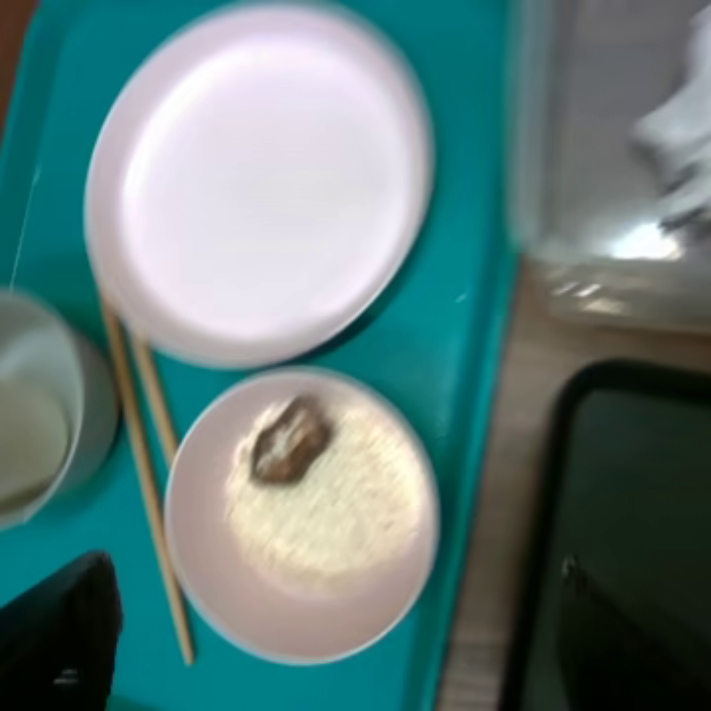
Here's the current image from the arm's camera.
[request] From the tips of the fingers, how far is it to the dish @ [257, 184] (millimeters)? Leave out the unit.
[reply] 272
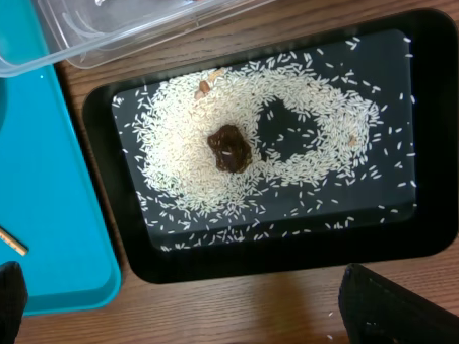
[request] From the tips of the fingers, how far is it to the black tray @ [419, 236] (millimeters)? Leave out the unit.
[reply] 283
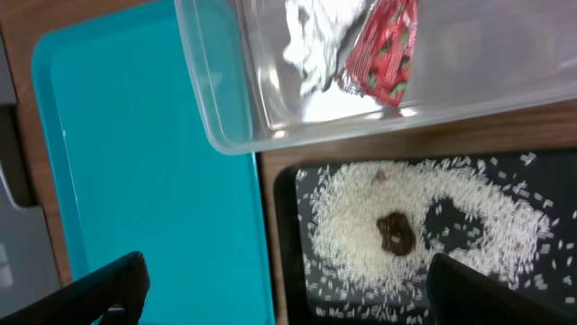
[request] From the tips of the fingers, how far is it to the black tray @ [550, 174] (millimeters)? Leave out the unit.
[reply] 265
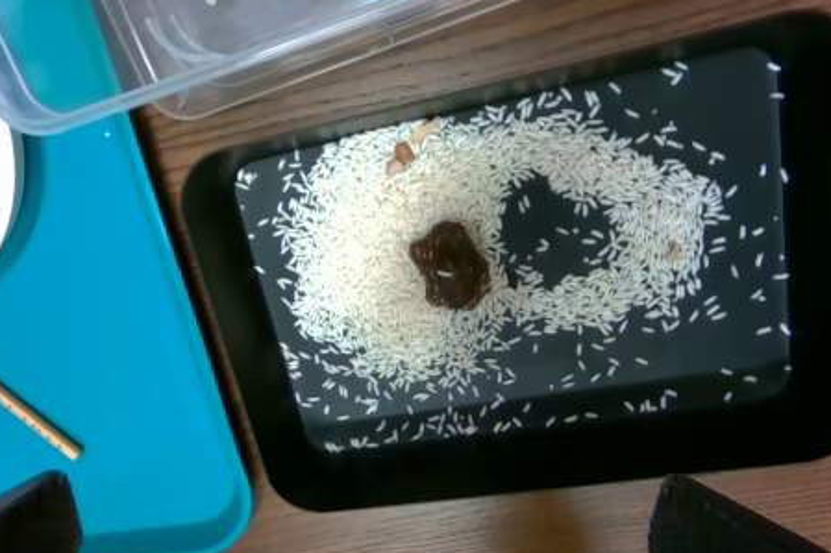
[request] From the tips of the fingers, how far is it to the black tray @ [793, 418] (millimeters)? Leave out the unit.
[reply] 283
